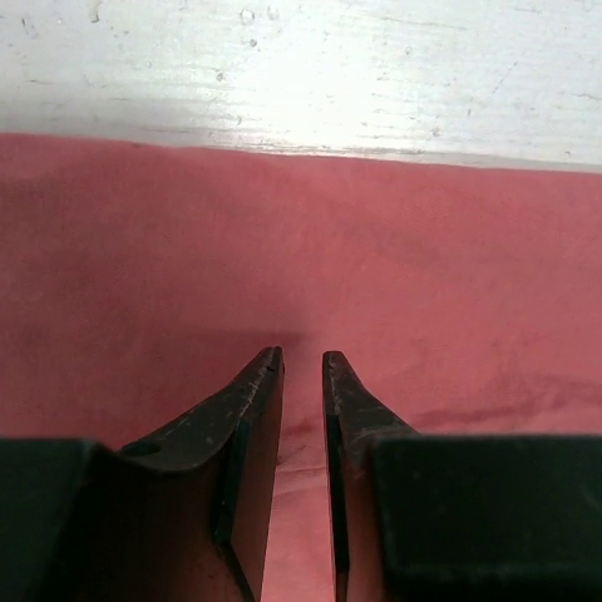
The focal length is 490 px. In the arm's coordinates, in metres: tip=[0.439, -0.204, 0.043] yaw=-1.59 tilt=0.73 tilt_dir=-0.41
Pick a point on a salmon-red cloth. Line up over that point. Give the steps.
Salmon-red cloth: pixel (109, 279)
Where the gripper would land: (286, 343)
Offset right in the picture ~ -0.053 m
Offset up in the picture ~ 0.025 m
Picture right, in the arm's axes = (cos(yaw), sin(yaw)) = (cos(-1.59), sin(-1.59)) = (-0.019, -1.000)
Picture up, in the arm's axes = (-sin(yaw), cos(yaw)) = (1.000, -0.019)
Move = offset right * picture right + offset up * picture up = -0.053 * (-0.019, -1.000) + 0.025 * (1.000, -0.019) = (0.026, 0.053) m
Goal = tip + move = (0.439, -0.204) + (0.026, 0.053) = (0.465, -0.151) m
Distance to move = sqrt(0.026**2 + 0.053**2) = 0.059 m
Already lined up (within 0.02 m)? 0.059 >= 0.02, so no
